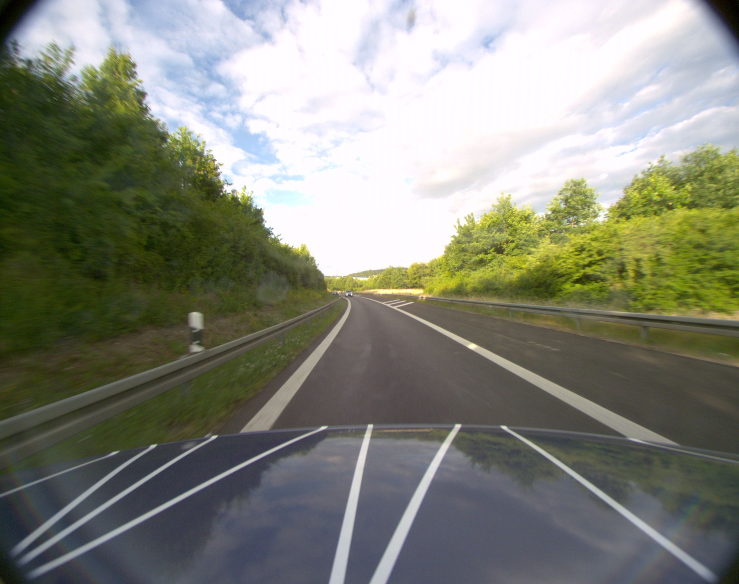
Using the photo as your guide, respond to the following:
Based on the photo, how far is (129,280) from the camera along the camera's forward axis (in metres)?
7.09

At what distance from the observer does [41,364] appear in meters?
4.31

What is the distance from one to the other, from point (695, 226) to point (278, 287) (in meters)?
23.7

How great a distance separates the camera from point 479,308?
16402 mm

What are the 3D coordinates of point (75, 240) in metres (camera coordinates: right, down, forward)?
(-7.09, -1.30, 6.22)

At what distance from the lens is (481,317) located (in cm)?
1388

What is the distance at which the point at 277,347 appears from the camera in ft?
23.5

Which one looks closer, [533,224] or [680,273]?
[680,273]

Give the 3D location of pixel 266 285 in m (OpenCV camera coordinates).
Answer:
(-7.70, -0.71, 19.07)

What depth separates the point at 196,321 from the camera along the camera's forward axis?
8083 millimetres

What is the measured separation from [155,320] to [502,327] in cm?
1150

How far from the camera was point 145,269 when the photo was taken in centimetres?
789

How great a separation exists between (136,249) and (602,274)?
17730 millimetres

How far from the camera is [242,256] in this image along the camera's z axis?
1411 cm

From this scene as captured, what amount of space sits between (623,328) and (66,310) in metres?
12.8

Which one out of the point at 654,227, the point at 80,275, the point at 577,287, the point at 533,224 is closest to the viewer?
the point at 80,275

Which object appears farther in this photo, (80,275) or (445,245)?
(445,245)

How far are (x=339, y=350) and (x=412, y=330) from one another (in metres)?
3.81

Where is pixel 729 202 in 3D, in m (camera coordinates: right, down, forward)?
(22.02, -5.69, 15.95)

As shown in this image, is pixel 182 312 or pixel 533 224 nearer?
pixel 182 312

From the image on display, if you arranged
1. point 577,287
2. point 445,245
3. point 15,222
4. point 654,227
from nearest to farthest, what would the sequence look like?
point 15,222
point 654,227
point 577,287
point 445,245

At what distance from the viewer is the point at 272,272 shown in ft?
70.1

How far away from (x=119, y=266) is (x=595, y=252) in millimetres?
18240
